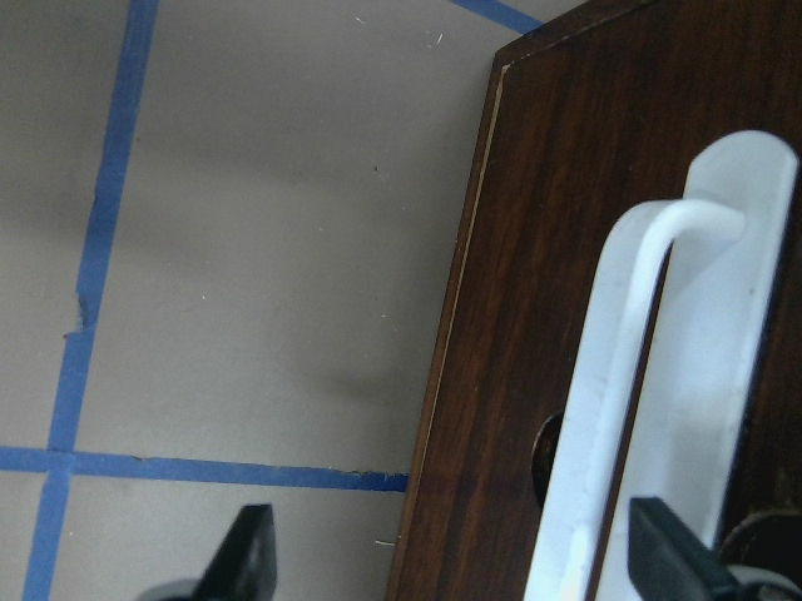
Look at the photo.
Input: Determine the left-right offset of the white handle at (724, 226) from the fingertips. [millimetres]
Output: right 64
